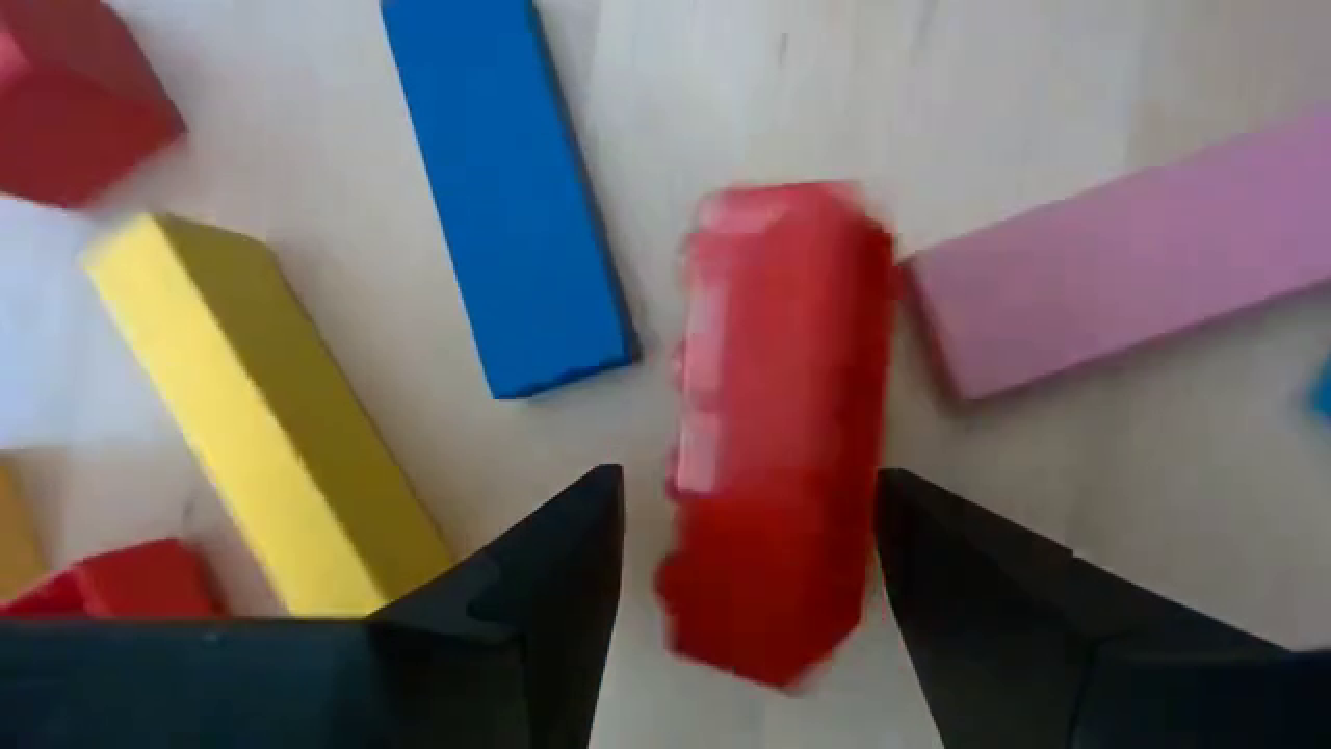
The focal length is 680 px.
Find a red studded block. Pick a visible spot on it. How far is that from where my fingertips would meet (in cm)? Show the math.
Where the fingertips would meet: pixel (734, 498), depth ≈ 11.0 cm
Red studded block: pixel (774, 417), depth ≈ 9.1 cm
Forward = object depth - fingertip depth = 9.1 - 11.0 = -1.9 cm
Right of the fingertips ≈ 0.4 cm
Down from the fingertips ≈ -1.4 cm
Distance = sqrt(forward^2 + right^2 + down^2) = sqrt((-1.9)^2 + 0.4^2 + (-1.4)^2) = 2.4 cm
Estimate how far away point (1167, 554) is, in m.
0.110
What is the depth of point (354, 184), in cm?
12.6
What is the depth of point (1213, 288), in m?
0.096
